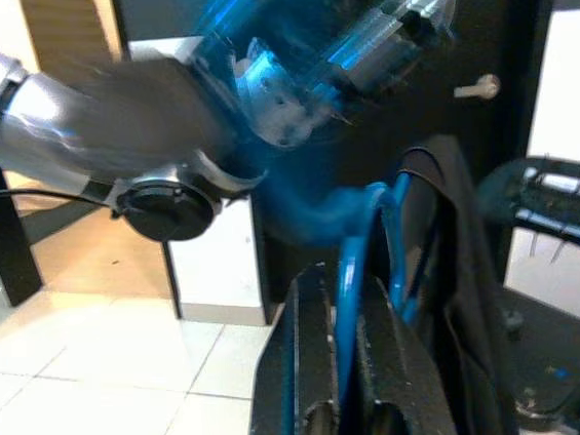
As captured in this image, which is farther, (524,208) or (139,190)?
(524,208)

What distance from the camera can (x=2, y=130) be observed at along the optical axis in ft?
0.730

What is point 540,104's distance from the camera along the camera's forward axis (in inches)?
43.97

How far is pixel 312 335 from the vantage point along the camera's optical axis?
73 mm

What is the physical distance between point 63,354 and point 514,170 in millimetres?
1390

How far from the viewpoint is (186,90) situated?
0.216 meters

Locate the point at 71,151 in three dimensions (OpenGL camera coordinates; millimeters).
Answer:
(-118, 36, -222)

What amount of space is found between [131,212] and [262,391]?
22.3 cm

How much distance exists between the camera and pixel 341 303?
0.257 feet

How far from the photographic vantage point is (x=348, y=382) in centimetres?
6.9

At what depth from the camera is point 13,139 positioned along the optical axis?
224 mm

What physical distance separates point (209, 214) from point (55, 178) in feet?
0.302

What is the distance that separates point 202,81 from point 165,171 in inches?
2.21

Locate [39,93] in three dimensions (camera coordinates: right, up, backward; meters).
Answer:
(-0.132, 0.065, -0.218)

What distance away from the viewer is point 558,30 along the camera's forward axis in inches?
41.16

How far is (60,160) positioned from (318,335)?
21.1 centimetres

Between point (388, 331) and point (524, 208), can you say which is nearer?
point (388, 331)

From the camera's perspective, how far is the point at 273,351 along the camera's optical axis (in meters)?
0.073

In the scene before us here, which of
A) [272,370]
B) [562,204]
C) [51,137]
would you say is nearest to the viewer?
[272,370]

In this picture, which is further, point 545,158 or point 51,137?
point 545,158

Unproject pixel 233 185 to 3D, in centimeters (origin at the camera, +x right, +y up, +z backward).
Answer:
(-3.6, 2.1, -26.1)

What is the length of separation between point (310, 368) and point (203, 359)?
4.320 ft

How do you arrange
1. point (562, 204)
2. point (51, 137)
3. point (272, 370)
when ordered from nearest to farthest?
point (272, 370) < point (51, 137) < point (562, 204)
